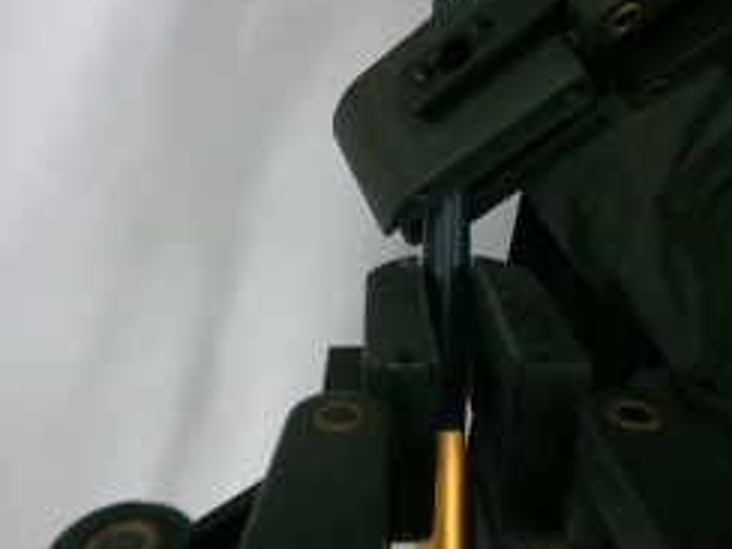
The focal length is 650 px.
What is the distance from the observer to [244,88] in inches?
6.92

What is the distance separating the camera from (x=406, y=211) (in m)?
0.09

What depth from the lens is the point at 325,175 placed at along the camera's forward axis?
179 millimetres

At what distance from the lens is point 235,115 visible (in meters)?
0.17

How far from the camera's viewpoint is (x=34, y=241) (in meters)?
0.16

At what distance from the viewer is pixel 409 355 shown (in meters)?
0.08

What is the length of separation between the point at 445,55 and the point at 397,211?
0.02m

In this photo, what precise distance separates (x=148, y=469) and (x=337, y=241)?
2.91 inches

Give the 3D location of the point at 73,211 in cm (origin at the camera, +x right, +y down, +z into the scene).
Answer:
(-7.1, -1.5, 16.2)

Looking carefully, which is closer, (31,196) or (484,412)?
(484,412)

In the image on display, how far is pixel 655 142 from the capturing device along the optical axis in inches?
12.02

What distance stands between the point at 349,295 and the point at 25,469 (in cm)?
8.7

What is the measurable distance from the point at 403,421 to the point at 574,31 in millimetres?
63

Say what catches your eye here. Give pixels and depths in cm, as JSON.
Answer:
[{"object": "gold ferrule", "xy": [439, 538], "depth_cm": 8.8}, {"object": "dark blue handle", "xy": [448, 229], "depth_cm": 9.4}]

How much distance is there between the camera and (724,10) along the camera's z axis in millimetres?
103

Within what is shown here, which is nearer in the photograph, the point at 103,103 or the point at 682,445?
the point at 682,445

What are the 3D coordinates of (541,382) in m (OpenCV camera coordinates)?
(0.019, 0.012, 0.071)

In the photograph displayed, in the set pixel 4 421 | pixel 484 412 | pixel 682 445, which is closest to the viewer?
pixel 682 445
